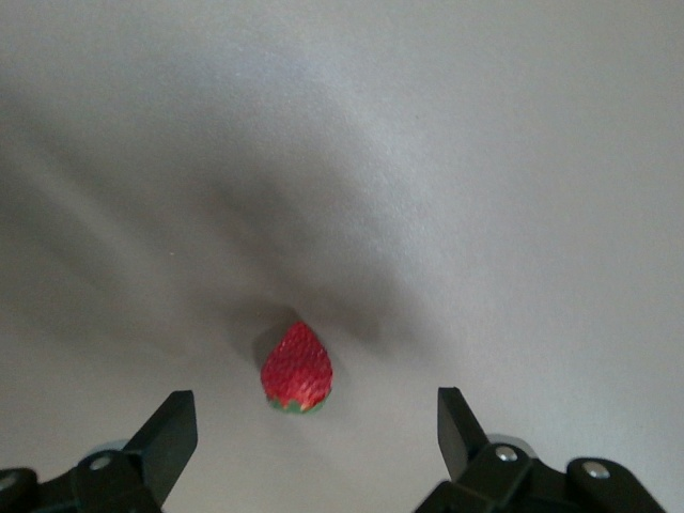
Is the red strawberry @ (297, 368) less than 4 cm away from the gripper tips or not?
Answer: yes
